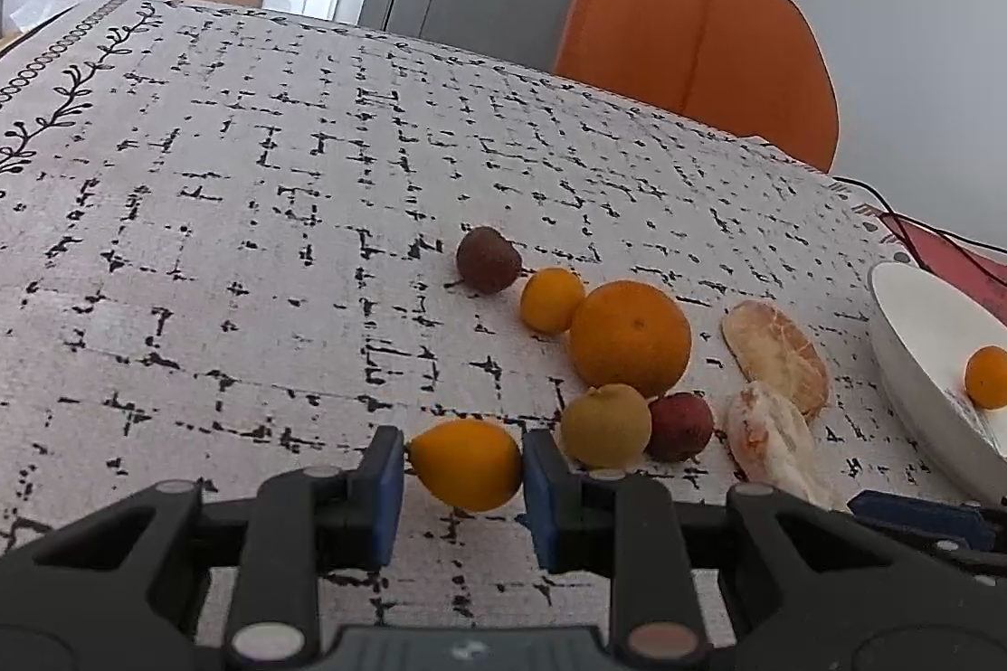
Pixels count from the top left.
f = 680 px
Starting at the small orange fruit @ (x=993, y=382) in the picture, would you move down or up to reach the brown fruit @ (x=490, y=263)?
up
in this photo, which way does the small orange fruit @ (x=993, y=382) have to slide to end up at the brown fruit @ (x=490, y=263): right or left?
left
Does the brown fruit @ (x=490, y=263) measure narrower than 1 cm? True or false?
false
